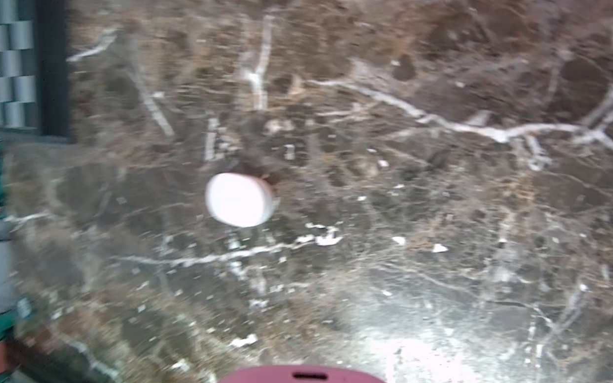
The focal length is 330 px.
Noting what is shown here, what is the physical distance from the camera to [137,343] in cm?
39.1

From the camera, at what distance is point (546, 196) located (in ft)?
0.69

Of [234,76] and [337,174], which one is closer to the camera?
[337,174]

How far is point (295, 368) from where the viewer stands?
3.16 inches

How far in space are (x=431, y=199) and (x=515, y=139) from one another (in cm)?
6.0

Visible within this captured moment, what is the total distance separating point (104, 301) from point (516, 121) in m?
0.47

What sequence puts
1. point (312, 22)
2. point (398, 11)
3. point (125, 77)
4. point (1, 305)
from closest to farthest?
point (398, 11)
point (312, 22)
point (125, 77)
point (1, 305)

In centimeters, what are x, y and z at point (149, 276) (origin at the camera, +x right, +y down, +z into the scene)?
(-18.3, 9.4, 37.6)

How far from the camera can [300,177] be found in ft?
0.94

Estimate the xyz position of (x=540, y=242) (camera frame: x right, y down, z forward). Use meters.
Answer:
(0.147, 0.031, 0.210)

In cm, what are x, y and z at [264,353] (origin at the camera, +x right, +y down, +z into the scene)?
(-4.1, 14.7, 30.5)

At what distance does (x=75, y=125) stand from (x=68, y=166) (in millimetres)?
51

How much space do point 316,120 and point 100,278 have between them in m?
0.35

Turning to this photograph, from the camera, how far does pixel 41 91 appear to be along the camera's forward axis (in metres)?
0.40

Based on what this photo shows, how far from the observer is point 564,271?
0.669 ft

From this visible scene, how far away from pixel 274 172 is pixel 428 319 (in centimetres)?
16.7

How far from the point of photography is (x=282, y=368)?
8.0cm

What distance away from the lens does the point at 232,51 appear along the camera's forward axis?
31.3 cm

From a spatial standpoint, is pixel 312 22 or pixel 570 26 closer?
pixel 570 26

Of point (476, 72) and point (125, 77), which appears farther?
point (125, 77)

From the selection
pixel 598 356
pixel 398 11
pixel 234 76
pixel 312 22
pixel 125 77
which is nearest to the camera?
pixel 598 356

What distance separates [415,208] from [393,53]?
10.3 centimetres

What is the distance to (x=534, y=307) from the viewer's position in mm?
210
